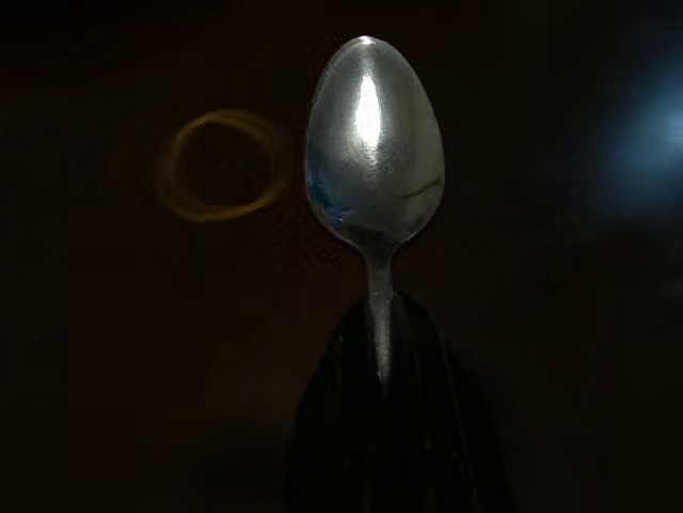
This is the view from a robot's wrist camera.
1. need distance the metal spoon located at (372, 151) to point (333, 268)
Report lengths in meters.
0.032 m.
2. How far are point (572, 333) and point (393, 249) from each other? Report lengths in meters.
0.047 m.
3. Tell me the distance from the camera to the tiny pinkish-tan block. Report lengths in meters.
Tiny pinkish-tan block not visible.
4. Depth to point (304, 239), please. Report lengths in meters.
0.115 m.
